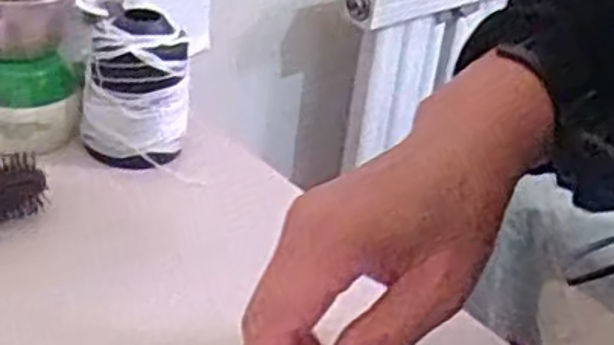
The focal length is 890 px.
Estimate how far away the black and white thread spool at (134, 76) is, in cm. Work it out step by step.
Edge pixels: (143, 3), (127, 169)
Actual span ≈ 11.3 cm
Span in the image = sqrt((143 - 127)^2 + (169 - 3)^2) = 167 px
Distance from the camera = focal length * actual span / span in the image = 890 * 11.3 / 167 = 60.2 cm
